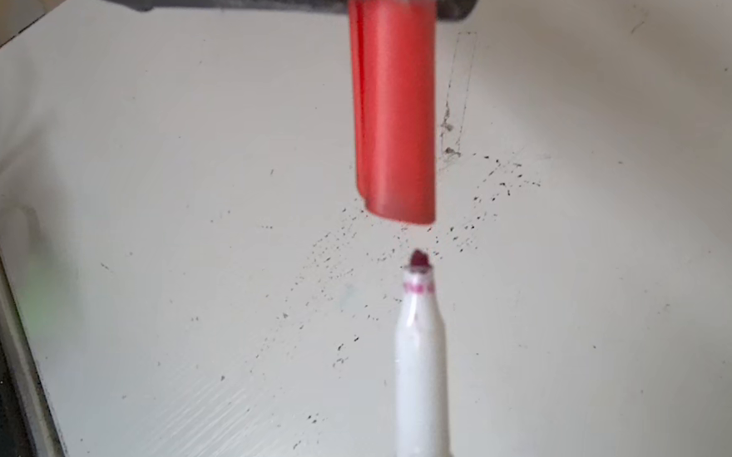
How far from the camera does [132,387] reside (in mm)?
313

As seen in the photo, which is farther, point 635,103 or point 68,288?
point 68,288

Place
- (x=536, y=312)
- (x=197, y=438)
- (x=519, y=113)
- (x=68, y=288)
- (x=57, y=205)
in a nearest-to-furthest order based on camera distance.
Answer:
(x=536, y=312)
(x=197, y=438)
(x=519, y=113)
(x=68, y=288)
(x=57, y=205)

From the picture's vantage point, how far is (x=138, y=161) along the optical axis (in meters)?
0.39

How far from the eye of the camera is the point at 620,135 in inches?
11.38

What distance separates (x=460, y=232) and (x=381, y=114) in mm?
218

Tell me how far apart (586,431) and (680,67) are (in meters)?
0.19

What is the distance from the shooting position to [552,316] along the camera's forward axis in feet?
0.85

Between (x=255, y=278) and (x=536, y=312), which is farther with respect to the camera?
(x=255, y=278)

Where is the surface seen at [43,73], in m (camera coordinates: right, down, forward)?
(-0.244, -0.109, 0.457)

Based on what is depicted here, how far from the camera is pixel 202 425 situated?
0.951 feet

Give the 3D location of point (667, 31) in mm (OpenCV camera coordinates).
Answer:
(171, -103, 308)

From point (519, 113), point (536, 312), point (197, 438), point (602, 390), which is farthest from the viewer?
point (519, 113)

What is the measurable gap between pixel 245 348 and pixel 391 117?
242 millimetres

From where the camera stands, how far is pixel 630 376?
0.778ft

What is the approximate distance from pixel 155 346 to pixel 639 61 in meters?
0.31

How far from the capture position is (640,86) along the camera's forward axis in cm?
29.8

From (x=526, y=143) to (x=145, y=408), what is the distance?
245 mm

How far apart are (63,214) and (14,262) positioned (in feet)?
0.14

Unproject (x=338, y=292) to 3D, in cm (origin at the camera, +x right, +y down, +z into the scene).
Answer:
(-1.3, 3.2, 29.8)

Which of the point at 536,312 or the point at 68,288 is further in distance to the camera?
the point at 68,288

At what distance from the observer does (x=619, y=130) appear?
290mm

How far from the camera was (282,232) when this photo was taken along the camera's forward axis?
326 mm
